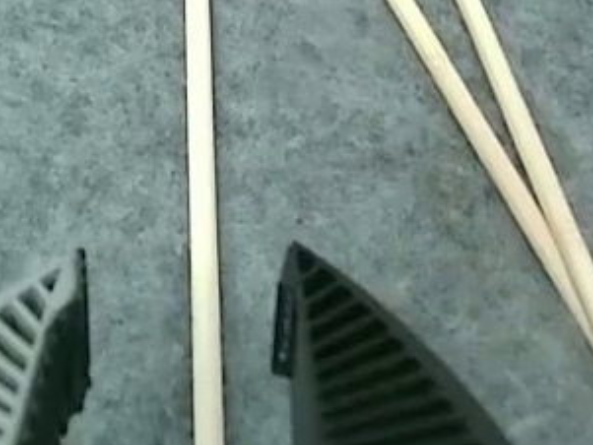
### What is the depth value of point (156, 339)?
18.4 cm

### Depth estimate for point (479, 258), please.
20.9 cm

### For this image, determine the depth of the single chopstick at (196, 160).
19.5 cm

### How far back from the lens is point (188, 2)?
20.6 cm

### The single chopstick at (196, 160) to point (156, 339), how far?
4.0 cm

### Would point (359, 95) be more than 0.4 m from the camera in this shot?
nope

